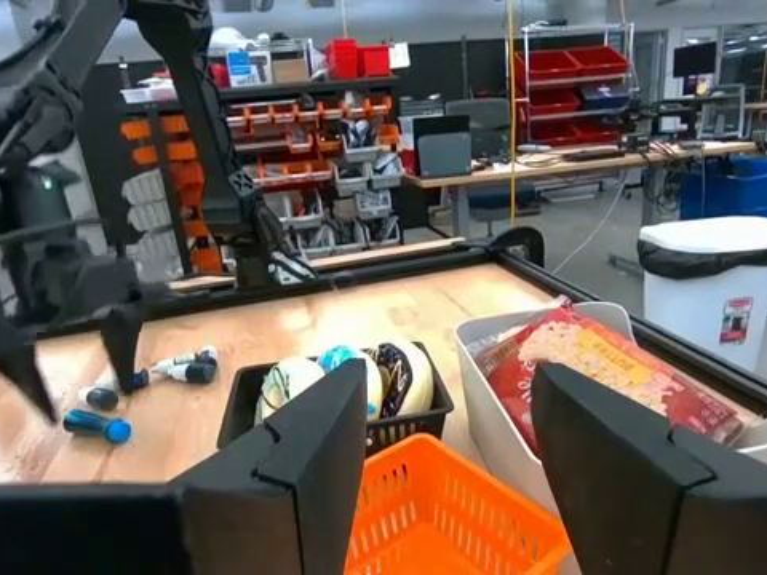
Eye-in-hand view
**Question:** If a spotlight crossed the photo starting at the left edge, would it light the black basket near (243, 393) after or before lighting the centre?
**Answer:** Before.

**Question:** Which image direction, left or right, takes a centred tool toward the blue cap near (119, 430)?
**Answer:** Left.

